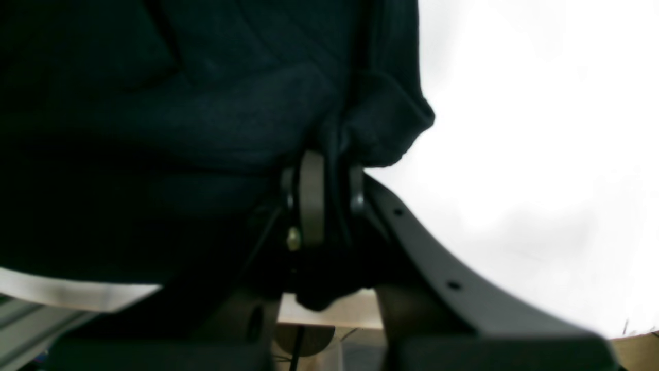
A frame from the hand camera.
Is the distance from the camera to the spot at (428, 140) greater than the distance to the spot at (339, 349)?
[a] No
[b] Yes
a
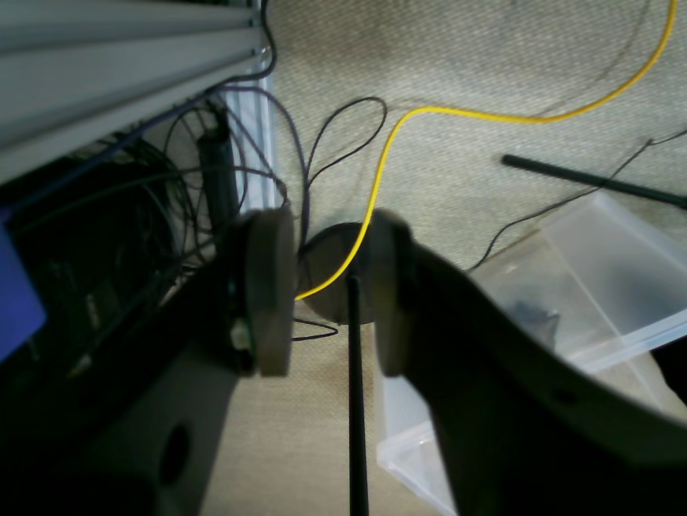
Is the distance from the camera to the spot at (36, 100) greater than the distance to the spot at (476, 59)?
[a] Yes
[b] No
b
